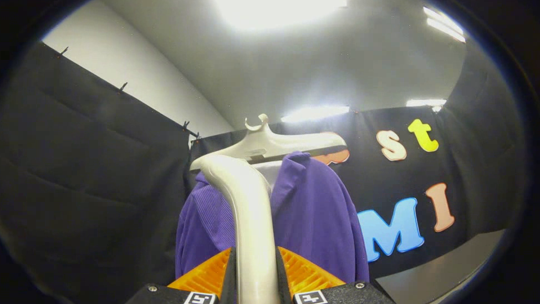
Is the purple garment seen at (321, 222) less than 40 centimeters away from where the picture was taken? yes
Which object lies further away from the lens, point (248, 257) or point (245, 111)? point (245, 111)
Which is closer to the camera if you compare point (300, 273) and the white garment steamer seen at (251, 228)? point (300, 273)
